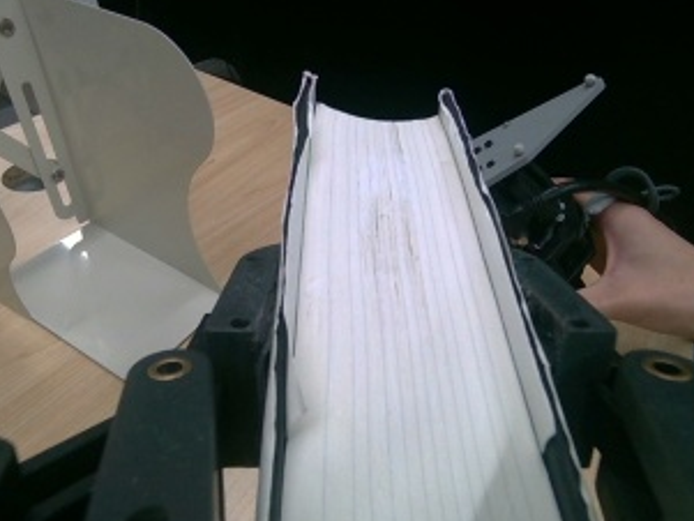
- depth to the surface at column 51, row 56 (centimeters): 28.5
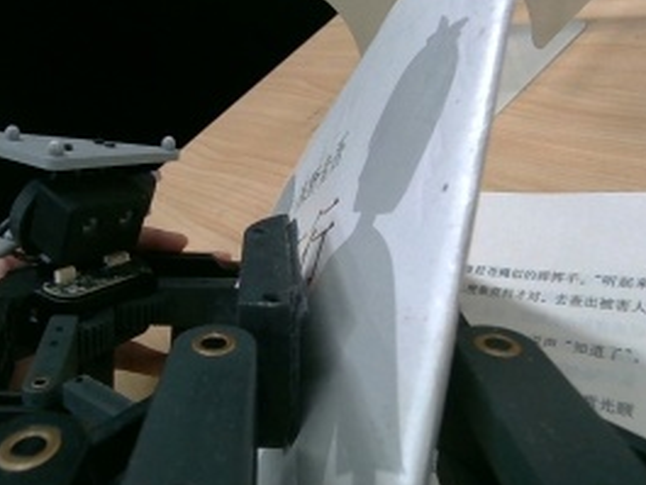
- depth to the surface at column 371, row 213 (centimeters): 9.3
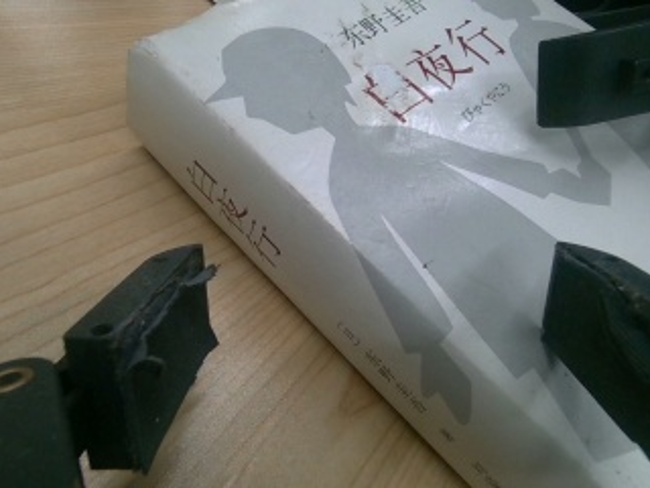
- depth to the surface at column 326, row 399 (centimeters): 12.1
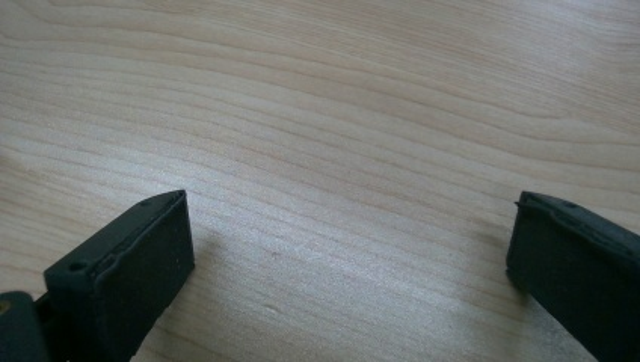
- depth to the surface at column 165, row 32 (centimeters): 14.0
